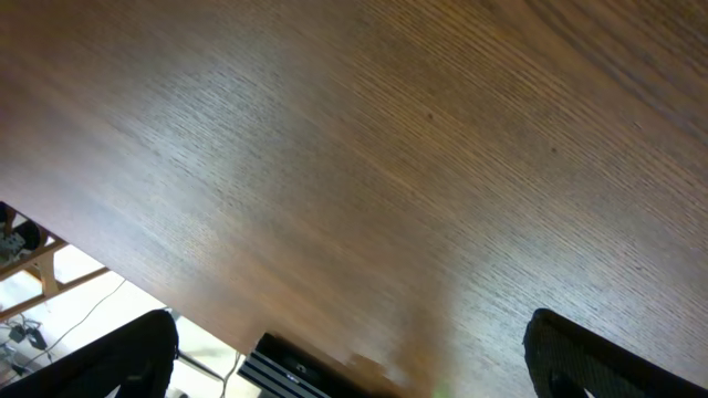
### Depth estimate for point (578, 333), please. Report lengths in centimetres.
8 centimetres

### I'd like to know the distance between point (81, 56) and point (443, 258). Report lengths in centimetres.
28 centimetres

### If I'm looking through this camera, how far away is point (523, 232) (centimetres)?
21 centimetres

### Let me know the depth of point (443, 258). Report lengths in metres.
0.24 metres

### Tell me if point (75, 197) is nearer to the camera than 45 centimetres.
yes

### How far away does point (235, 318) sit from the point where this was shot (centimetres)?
35 centimetres

